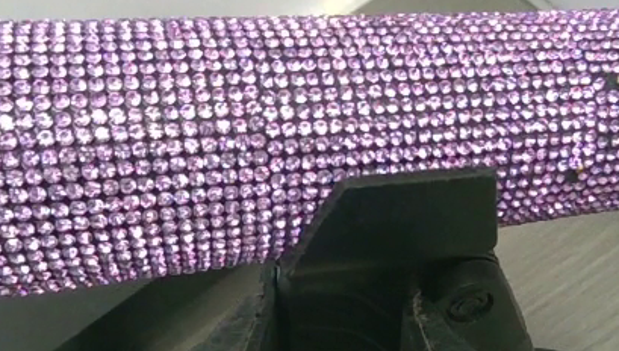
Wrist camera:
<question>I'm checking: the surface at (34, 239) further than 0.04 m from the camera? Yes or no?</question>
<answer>Yes</answer>
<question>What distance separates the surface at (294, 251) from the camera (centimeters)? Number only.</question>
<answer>10.4</answer>
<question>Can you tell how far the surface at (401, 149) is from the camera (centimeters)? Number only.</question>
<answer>9.8</answer>
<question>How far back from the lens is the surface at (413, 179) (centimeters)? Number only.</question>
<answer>9.7</answer>
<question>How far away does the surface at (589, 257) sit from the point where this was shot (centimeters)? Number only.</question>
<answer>38.1</answer>
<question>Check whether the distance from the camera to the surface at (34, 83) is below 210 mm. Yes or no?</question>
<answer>Yes</answer>
